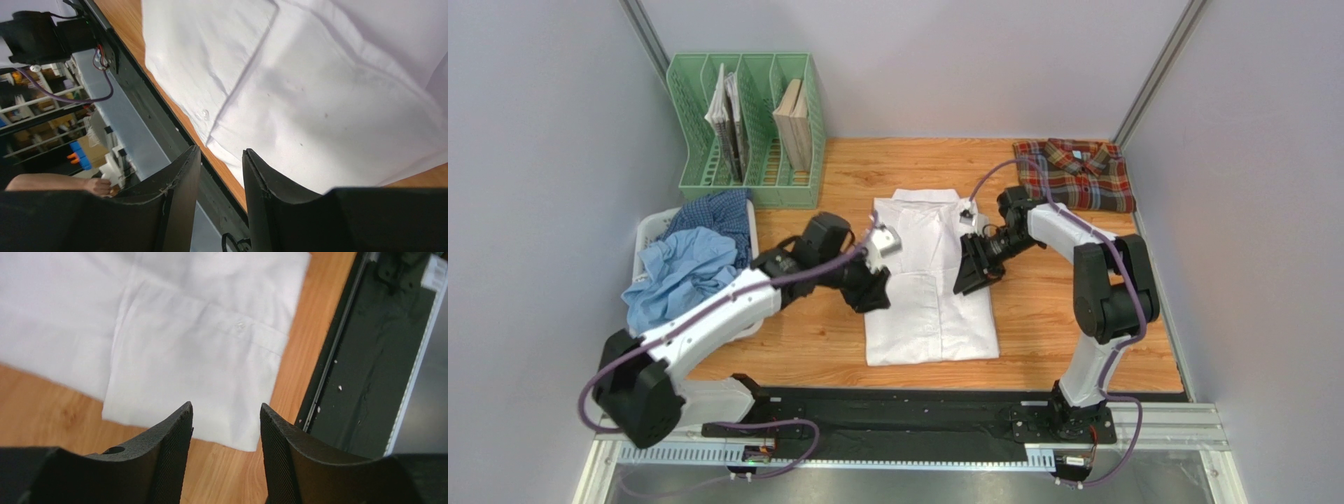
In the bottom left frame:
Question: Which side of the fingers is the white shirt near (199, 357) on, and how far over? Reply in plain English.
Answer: Estimate: 3.6 cm to the left.

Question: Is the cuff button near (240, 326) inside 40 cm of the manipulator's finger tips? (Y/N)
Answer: Y

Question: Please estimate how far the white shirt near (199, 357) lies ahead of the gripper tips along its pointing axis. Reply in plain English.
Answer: Still 12.9 cm.

